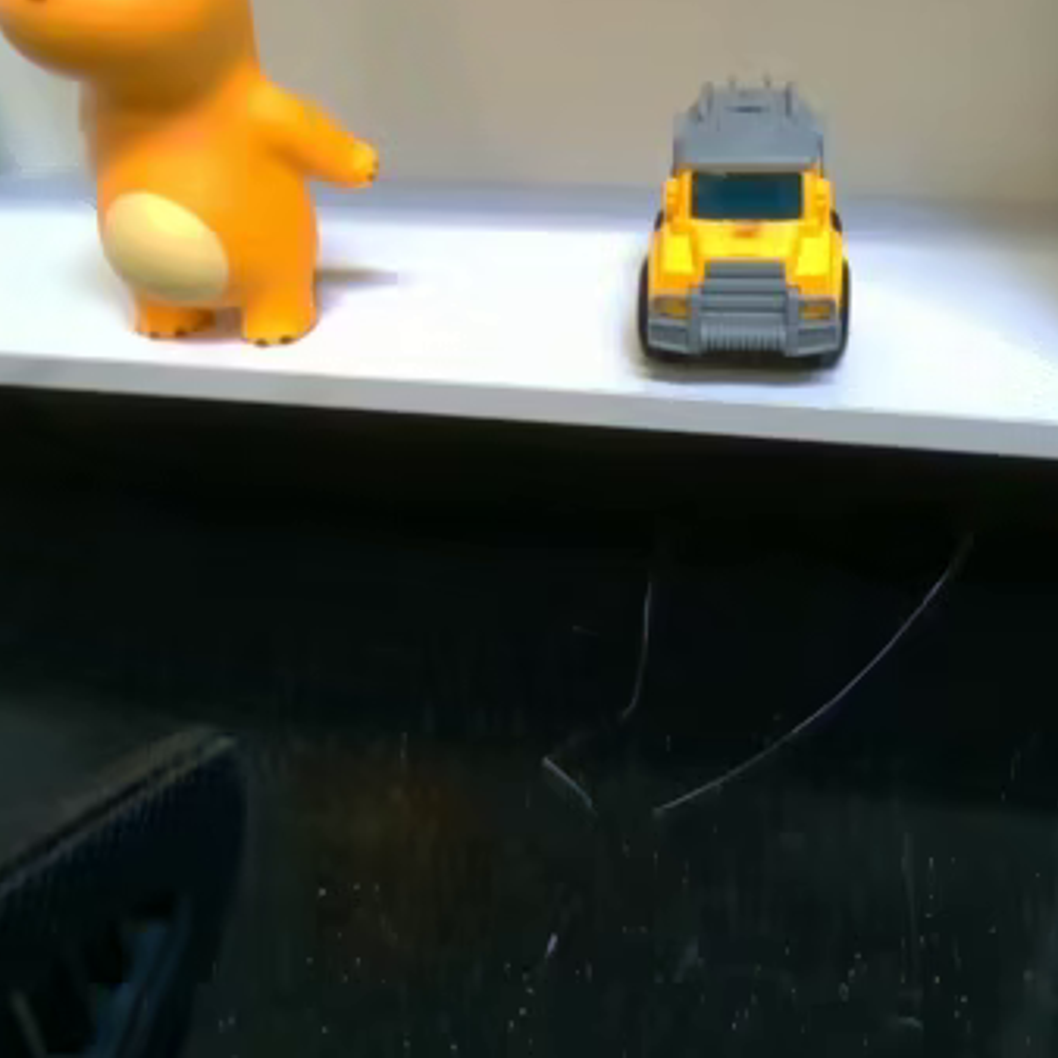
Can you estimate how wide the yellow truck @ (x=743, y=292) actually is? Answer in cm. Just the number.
5.3
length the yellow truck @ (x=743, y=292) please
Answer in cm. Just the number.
8.2
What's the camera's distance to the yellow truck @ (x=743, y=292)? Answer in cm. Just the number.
28.0
